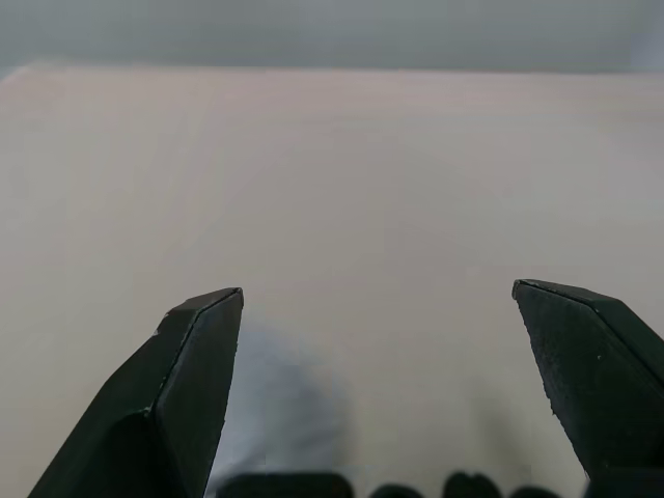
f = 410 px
I'd like to know the distance between the spot at pixel (570, 433) and the spot at pixel (144, 374). Use millimetres. Digits only.
79

Tell me if the spot at pixel (144, 374) is nearer to the camera than 40 millimetres. Return a boolean.
False

Say which is more distant from the camera: the spot at pixel (662, 342) or the spot at pixel (229, 371).
spot at pixel (229, 371)

The spot at pixel (540, 304) to the spot at pixel (229, 371), how far in millimetres? Digits only.
71

In this picture, how far from the camera is the spot at pixel (574, 395) in millimetres? Digits only.
78

How far away does the spot at pixel (540, 304) sit from the point where this was shot in millimetres? Digits only.
92

Give me the range from the camera to the spot at pixel (590, 476). Use millimetres. Digits only.
72

